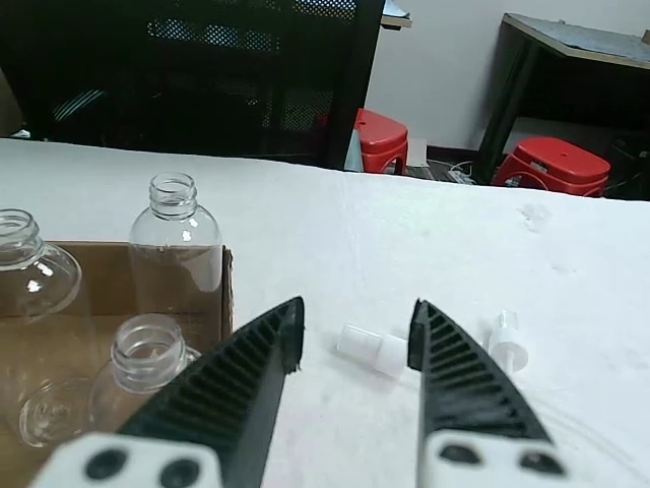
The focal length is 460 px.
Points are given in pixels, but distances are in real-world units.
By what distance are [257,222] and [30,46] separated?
1.325ft

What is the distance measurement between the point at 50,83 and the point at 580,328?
67.3 cm

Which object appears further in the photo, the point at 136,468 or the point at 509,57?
the point at 509,57

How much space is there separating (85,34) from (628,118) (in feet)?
7.133

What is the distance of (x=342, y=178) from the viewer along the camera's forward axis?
0.520 metres

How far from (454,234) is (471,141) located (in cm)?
190.3

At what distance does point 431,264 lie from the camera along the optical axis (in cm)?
41.4

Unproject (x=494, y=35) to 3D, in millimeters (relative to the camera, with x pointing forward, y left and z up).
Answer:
(1937, -675, 880)

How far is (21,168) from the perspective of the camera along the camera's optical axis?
1.404ft

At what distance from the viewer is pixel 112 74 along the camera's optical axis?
1.956 ft

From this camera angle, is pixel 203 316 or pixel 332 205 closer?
pixel 203 316

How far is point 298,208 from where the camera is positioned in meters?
0.450

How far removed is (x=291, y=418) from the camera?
0.266 m

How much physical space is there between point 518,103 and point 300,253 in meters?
1.810

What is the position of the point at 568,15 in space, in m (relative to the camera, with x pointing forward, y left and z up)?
(1.953, -0.998, 0.972)

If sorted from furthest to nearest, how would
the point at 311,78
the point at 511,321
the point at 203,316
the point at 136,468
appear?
1. the point at 311,78
2. the point at 511,321
3. the point at 203,316
4. the point at 136,468

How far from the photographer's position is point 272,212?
1.432 ft

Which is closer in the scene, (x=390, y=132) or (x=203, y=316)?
(x=203, y=316)

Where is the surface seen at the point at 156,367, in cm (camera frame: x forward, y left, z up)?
(18.0, 6.9, -4.8)

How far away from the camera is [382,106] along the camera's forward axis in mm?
2117

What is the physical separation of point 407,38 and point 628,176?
1.057 meters

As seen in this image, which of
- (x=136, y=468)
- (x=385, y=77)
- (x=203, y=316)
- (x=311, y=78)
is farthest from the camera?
(x=385, y=77)

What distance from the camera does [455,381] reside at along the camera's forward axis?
97mm
